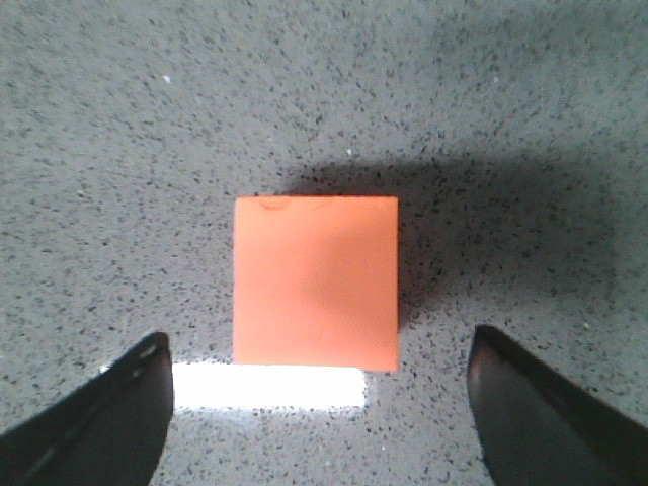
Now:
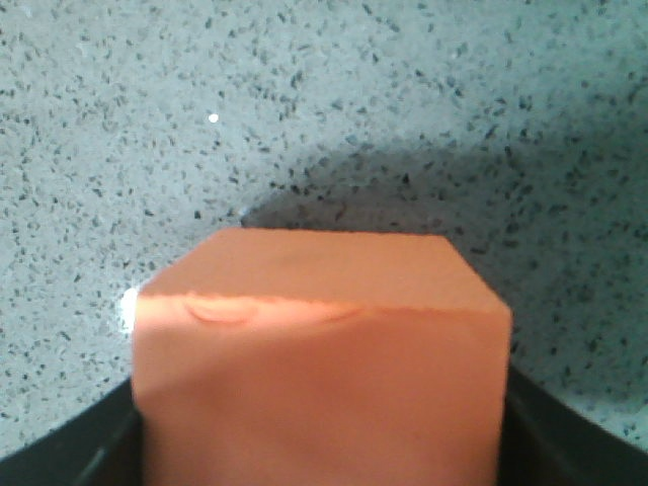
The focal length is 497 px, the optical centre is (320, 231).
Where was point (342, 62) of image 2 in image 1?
[344, 111]
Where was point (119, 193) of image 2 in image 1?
[210, 181]
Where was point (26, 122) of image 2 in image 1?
[158, 139]
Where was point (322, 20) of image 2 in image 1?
[334, 90]
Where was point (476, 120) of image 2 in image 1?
[416, 143]
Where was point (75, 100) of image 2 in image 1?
[190, 128]
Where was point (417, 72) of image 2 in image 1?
[384, 117]
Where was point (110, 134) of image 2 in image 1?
[209, 147]
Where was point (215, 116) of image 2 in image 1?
[271, 138]
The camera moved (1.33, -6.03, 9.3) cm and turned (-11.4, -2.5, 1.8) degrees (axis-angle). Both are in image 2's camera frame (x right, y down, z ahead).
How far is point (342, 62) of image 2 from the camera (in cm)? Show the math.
Match in image 1: (344, 111)
Lens distortion: small
Corrected for the turn = (344, 111) rotated by (11.4, 2.5, -1.8) degrees = (363, -2)
Shift in y = -2 - 62 = -64 px
Pixels from centre = -2 - 231 = -233 px
Depth = (focal length * move down - pixels from centre * move ahead) / shift = (497 * (-6.03) - (-233) * 9.3) / (-64) = (-2996.91 - (-2166.9)) / (-64) = -830.01 / (-64) = 13.0 cm
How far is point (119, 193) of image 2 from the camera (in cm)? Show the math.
Match in image 1: (210, 181)
Lens distortion: small
Corrected for the turn = (210, 181) rotated by (11.4, 2.5, -1.8) degrees = (226, 82)
Shift in y = 82 - 193 = -111 px
Pixels from centre = 82 - 231 = -149 px
Depth = (focal length * move down - pixels from centre * move ahead) / shift = (497 * (-6.03) - (-149) * 9.3) / (-111) = (-2996.91 - (-1385.7)) / (-111) = -1611.21 / (-111) = 14.5 cm
